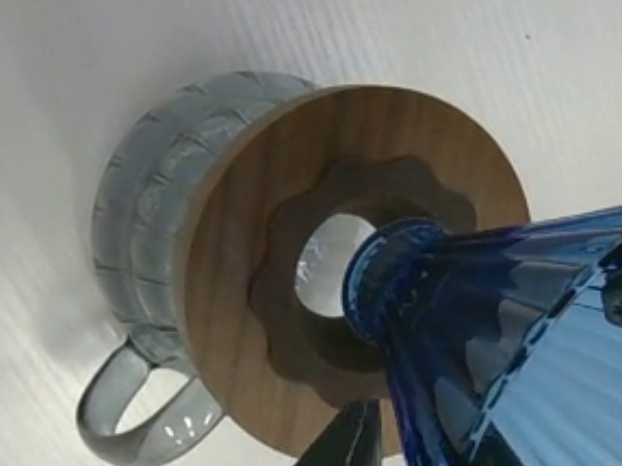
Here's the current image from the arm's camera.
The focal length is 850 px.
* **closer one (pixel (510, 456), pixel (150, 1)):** pixel (510, 456)
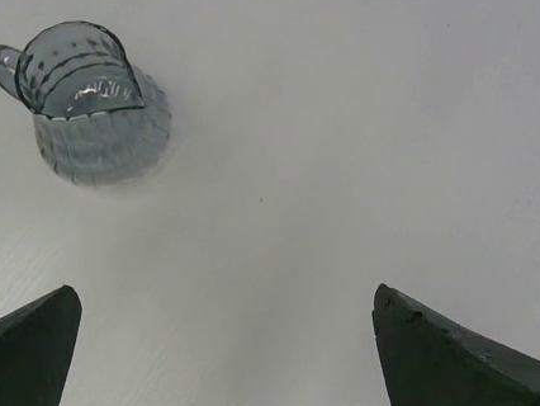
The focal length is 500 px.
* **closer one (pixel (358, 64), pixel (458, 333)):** pixel (458, 333)
